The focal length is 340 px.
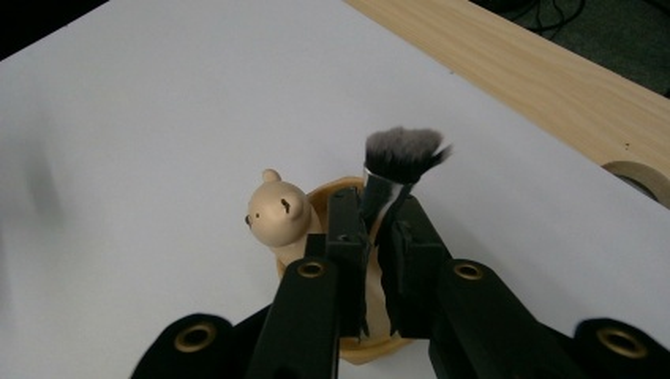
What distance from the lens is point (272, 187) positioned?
0.137 metres

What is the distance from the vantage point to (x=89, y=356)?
22.5 cm

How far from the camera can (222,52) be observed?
34.1 centimetres

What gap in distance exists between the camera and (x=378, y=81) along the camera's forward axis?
0.932ft

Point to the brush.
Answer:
(402,155)

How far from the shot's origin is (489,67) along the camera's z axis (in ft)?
0.982

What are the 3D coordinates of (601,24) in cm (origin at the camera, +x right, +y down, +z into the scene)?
(87.4, -54.3, 111.1)

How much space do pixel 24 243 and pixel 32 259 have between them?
0.021 m

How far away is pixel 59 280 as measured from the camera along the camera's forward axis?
0.845 ft

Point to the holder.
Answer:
(321, 198)

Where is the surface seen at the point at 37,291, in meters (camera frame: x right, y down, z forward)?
(-0.224, 0.076, 0.257)

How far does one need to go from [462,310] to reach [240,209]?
212 mm

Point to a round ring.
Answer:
(642,174)

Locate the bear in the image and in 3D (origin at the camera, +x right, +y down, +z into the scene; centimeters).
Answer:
[277,215], at (-2.1, 0.9, 12.9)

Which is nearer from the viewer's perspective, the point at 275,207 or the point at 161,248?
the point at 275,207

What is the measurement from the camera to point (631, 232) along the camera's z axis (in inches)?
7.69

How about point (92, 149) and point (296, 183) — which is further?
point (92, 149)

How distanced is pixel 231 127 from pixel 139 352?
7.05 inches

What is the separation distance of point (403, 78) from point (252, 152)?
0.138 metres

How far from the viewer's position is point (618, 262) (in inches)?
7.47

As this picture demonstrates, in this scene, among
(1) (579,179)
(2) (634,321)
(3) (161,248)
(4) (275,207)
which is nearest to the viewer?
(4) (275,207)
